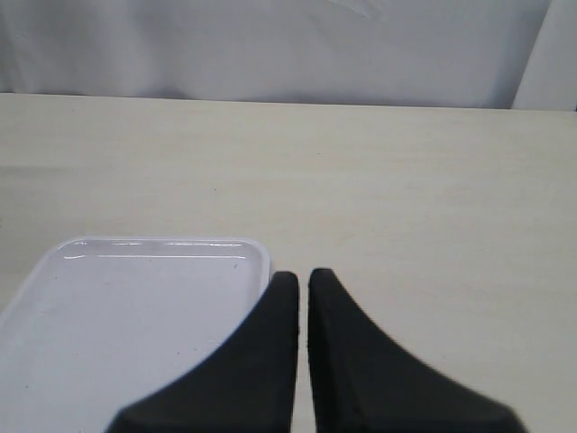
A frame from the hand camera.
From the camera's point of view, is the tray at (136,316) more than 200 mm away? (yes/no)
Yes

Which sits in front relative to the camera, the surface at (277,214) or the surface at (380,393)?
From the camera's viewpoint, the closer of the surface at (277,214) and the surface at (380,393) is the surface at (380,393).

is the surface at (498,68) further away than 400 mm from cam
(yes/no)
Yes

